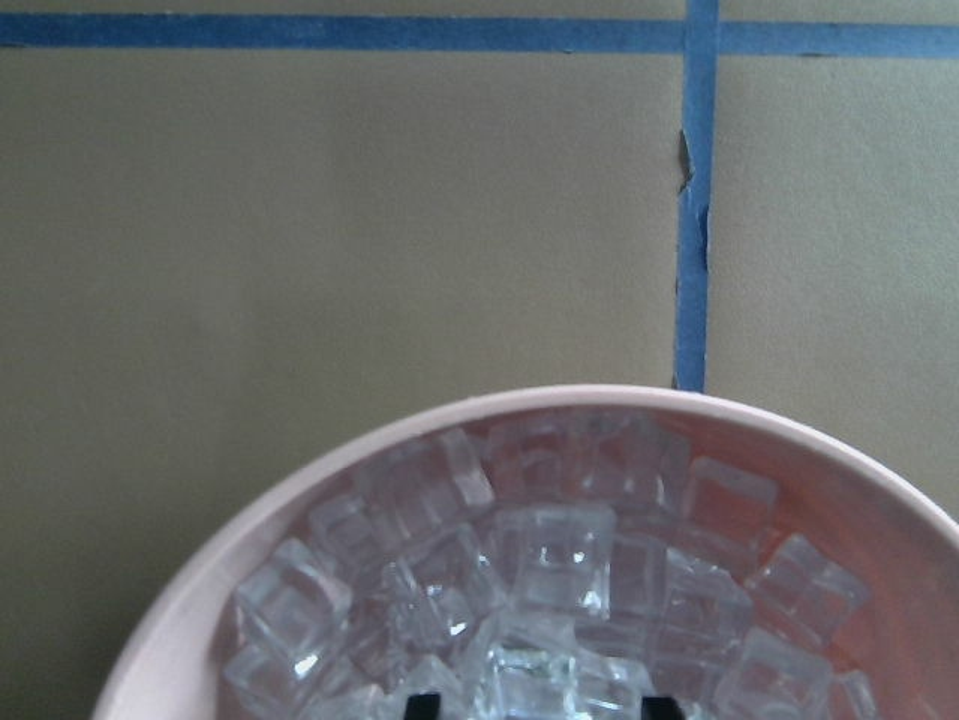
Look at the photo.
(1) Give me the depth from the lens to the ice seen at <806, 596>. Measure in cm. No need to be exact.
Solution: 18 centimetres
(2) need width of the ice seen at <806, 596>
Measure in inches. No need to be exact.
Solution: 1 inch
